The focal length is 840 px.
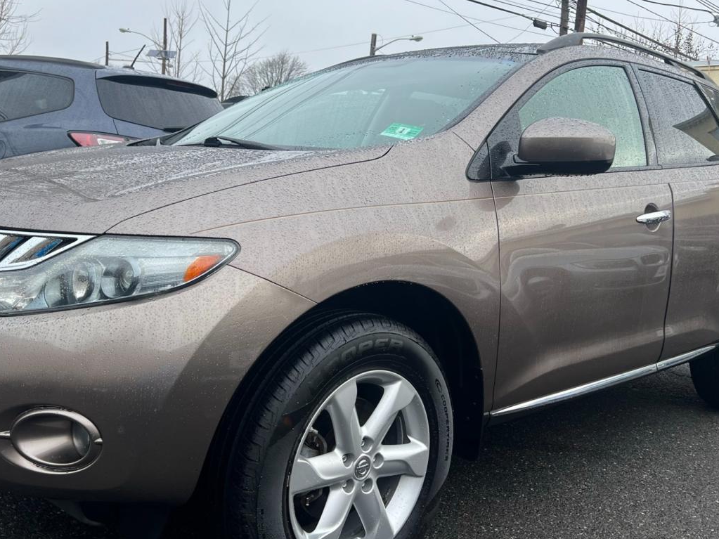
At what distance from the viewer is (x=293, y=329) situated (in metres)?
2.00

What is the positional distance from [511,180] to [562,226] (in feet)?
0.83

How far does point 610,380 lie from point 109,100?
3.75 meters

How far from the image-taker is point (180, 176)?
213cm

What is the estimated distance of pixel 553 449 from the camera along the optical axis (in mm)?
3442

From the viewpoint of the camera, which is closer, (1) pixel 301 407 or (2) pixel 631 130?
(1) pixel 301 407

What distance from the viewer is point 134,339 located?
1.76 metres

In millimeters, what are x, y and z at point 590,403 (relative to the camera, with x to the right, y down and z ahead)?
(1113, 647, 4127)

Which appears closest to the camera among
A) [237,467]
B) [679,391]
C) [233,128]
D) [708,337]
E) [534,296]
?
[237,467]

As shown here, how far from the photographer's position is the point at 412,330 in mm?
2274

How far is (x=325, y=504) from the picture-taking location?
214cm

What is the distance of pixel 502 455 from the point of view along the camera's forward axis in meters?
3.34

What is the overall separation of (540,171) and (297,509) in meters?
1.21

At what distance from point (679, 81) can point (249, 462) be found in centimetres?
276

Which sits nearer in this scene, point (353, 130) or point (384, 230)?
point (384, 230)

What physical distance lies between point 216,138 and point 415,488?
132 cm

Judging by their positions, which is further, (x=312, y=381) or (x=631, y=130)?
(x=631, y=130)

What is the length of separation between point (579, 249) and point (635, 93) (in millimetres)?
948

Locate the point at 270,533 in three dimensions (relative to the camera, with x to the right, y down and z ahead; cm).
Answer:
(-21, 61, 196)

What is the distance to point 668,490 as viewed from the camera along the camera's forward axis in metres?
3.12

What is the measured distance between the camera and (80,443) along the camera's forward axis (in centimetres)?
180

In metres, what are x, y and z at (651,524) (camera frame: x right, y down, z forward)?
(0.96, 0.83, 2.82)

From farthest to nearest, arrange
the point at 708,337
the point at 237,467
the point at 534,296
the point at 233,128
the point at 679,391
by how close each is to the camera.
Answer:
the point at 679,391
the point at 708,337
the point at 233,128
the point at 534,296
the point at 237,467
